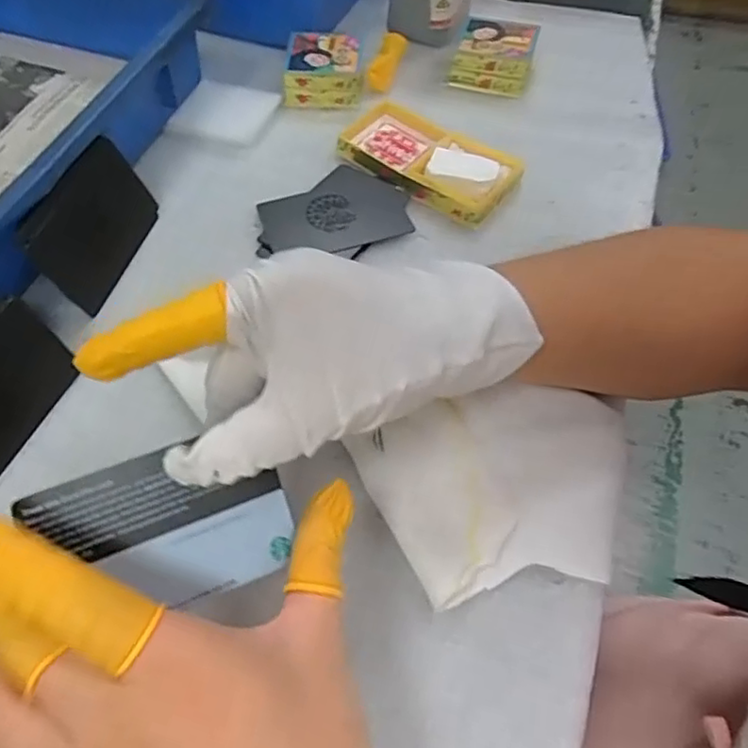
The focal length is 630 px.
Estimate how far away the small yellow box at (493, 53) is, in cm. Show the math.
Endpoints: (454, 52), (532, 66)
Actual size ≈ 5.9 cm
Apparent size = sqrt((532 - 454)^2 + (66 - 52)^2) = 79 px
Depth = focal length * actual size / apparent size = 630 * 5.9 / 79 = 47.1 cm
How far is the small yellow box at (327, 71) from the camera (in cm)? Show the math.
Endpoints: (282, 76), (362, 76)
Actual size ≈ 5.9 cm
Apparent size = 362 - 282 = 80 px
Depth = focal length * actual size / apparent size = 630 * 5.9 / 80 = 46.5 cm
